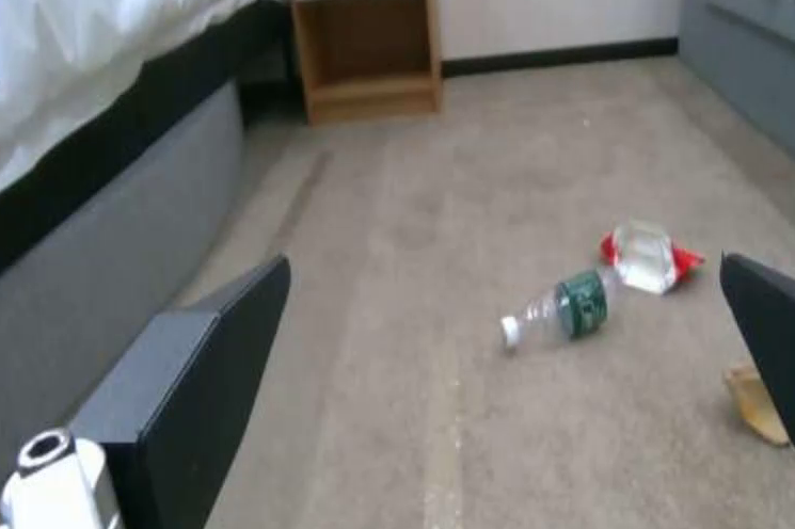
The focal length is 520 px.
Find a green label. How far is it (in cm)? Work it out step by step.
Position in the image: (582, 301)
Opposite edges: (558, 312), (606, 296)
Apparent span = √((606 − 558)² + (312 − 296)²) = 51 px
Actual span ≈ 6.8 cm
Depth = focal length × actual span ÷ apparent span = 520 × 6.8 ÷ 51 = 69.3 cm
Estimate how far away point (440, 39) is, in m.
1.798
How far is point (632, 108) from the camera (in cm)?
145.9
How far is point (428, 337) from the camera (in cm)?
77.6
